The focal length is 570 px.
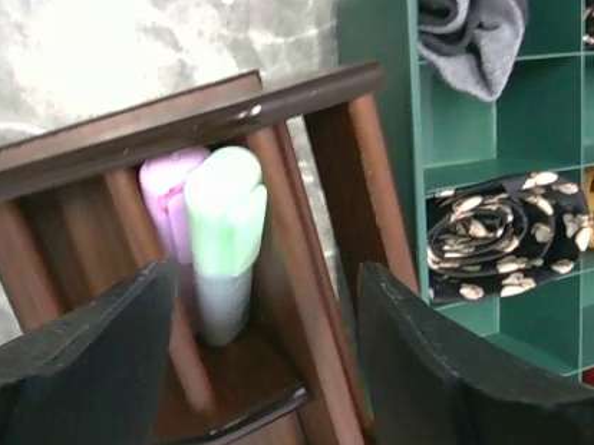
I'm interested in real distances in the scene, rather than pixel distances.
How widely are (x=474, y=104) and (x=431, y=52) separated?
4.44 inches

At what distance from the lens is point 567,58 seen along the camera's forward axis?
300 mm

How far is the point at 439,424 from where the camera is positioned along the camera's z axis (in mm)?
73

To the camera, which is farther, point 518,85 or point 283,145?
point 518,85

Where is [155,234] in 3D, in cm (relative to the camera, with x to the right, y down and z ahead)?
(-4.6, 0.4, 18.3)

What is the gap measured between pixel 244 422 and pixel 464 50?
18.9 centimetres

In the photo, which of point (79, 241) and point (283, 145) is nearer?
point (283, 145)

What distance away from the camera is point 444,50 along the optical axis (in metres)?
0.250

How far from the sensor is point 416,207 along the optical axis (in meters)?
0.248

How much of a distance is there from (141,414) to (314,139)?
0.381ft

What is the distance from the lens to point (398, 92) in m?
0.249

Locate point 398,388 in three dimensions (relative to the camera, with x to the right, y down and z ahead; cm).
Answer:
(1.8, 2.9, 10.0)

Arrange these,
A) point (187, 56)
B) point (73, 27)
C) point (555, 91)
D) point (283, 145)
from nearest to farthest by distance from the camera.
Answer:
point (283, 145), point (73, 27), point (187, 56), point (555, 91)

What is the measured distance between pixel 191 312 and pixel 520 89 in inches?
9.38

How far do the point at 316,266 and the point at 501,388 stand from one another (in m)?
0.119

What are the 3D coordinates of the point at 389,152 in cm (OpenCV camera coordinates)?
(4.3, -3.3, 26.5)

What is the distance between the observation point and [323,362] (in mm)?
188

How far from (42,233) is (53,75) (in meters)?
0.074

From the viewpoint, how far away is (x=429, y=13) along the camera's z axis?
251mm

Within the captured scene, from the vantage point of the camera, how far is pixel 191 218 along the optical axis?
0.515 ft

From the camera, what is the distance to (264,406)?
199 millimetres

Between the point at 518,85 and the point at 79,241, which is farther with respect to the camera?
the point at 518,85

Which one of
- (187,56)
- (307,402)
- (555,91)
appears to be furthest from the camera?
(555,91)
